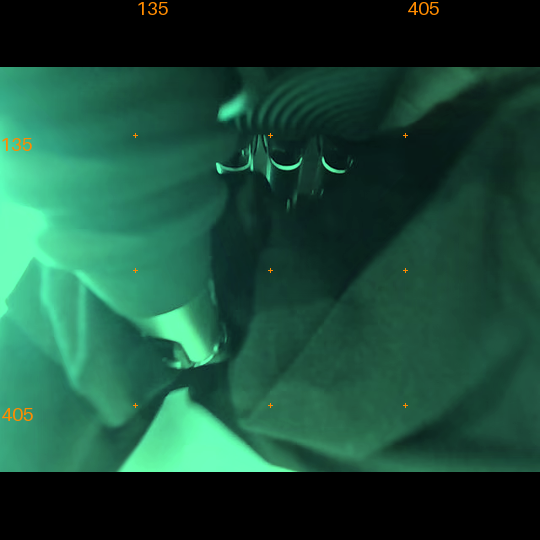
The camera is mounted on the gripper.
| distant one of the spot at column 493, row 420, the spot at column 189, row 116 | spot at column 493, row 420 |
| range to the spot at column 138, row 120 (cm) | 3.7 |
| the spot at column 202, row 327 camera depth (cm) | 7.2 |
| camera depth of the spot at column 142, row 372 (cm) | 7.0 |
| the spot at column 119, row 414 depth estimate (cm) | 6.9 |
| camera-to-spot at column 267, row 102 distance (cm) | 9.0 |
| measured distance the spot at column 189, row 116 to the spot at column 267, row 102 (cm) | 6.2 |
